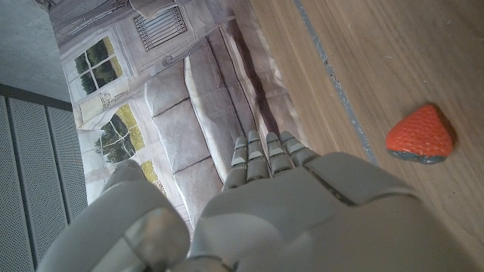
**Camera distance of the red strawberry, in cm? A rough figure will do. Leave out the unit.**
15

